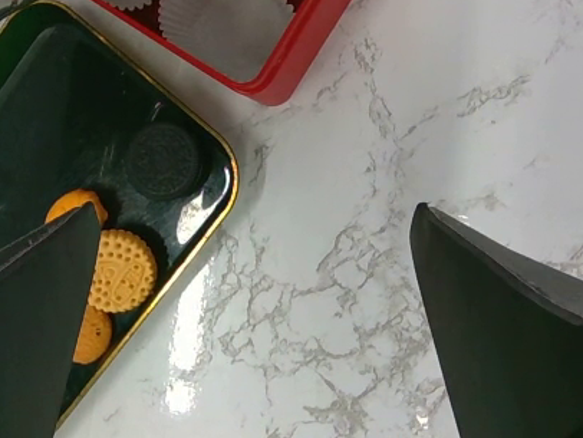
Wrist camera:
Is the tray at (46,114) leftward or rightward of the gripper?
Left, that's it.
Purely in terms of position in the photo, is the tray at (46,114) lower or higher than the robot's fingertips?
In the photo, the tray at (46,114) appears higher than the robot's fingertips.
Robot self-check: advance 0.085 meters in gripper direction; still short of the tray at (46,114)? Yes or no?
Yes.
